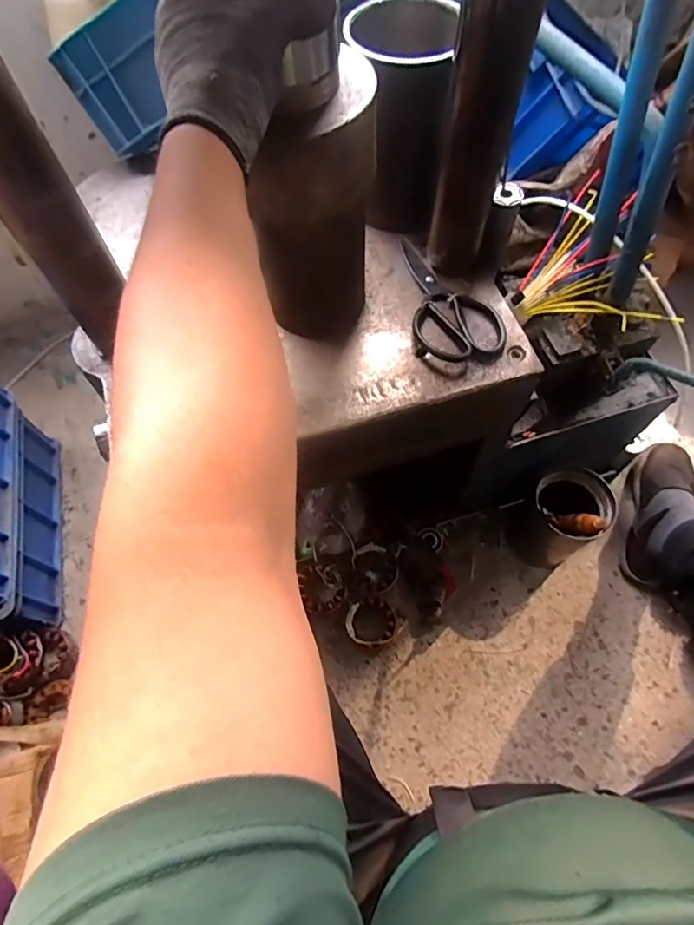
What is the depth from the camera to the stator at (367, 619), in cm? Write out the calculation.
Edge pixels: (344, 622), (404, 622)
Actual size parallel to the image plane ≈ 10.1 cm
Size in pixels = 404 - 344 = 60 px
Focal length ≈ 490 px
Depth = focal length · actual size / size in pixels = 490 · 10.1 / 60 = 82.5 cm
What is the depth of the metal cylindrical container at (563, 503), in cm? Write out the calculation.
Edge pixels: (512, 550), (608, 484)
Actual size parallel to the image plane ≈ 19.4 cm
Size in pixels = √((608 - 512)² + (550 - 484)²) = 116 px
Depth = focal length · actual size / size in pixels = 490 · 19.4 / 116 = 81.9 cm
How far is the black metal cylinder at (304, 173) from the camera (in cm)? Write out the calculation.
Edge pixels: (341, 44), (317, 340)
Actual size parallel to the image plane ≈ 28.6 cm
Size in pixels = √((341 - 317)² + (340 - 44)²) = 297 px
Depth = focal length · actual size / size in pixels = 490 · 28.6 / 297 = 47.2 cm
